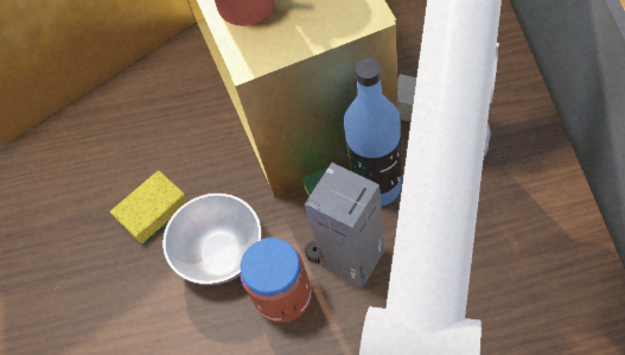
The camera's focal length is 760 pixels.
Along the camera's viewing axis, the bowl at (210, 238) is 116.8 cm out.
From the viewpoint of this photo, the surface at (343, 350) is 106.3 cm away.
How much farther the sponge at (150, 207) is than the jar at (275, 279) from the camera: 17.1 cm.
Going straight from the jar at (275, 279) to the bowl at (210, 238) covers 20.6 cm.
